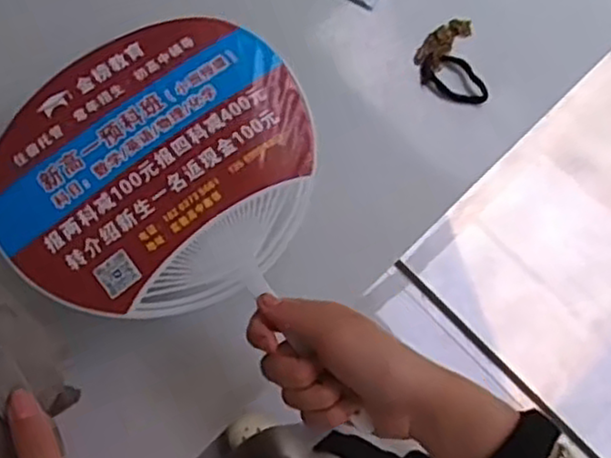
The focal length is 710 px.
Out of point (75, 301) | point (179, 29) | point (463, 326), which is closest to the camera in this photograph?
point (75, 301)

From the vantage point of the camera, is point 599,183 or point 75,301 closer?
point 75,301

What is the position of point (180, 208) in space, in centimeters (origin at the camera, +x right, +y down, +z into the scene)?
(-8.3, -1.3, 45.8)

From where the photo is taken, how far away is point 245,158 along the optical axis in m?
0.473

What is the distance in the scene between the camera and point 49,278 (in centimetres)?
44.7

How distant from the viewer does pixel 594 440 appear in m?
1.432

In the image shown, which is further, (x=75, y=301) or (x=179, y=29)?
(x=179, y=29)

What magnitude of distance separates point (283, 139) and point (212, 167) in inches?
2.06

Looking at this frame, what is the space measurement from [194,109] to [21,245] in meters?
0.147

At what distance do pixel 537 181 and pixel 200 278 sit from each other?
121.9 centimetres

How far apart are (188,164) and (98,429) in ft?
0.678

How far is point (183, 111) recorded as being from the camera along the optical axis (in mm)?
482

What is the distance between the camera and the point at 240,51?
0.499 m

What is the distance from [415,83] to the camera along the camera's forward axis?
1.901ft

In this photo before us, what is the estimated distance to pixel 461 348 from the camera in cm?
144.0

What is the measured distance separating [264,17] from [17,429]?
390 millimetres

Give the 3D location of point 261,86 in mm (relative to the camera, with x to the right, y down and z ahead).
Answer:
(-32, -98, 491)

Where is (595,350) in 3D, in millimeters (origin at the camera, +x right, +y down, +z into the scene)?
(577, 245, 1480)

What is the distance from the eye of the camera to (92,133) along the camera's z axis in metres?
0.474

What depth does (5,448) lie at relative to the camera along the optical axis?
1.048 ft

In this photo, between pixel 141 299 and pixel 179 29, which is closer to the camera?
pixel 141 299

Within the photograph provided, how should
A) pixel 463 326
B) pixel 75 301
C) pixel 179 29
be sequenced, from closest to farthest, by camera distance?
pixel 75 301 → pixel 179 29 → pixel 463 326

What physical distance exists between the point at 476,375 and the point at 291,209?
3.561ft
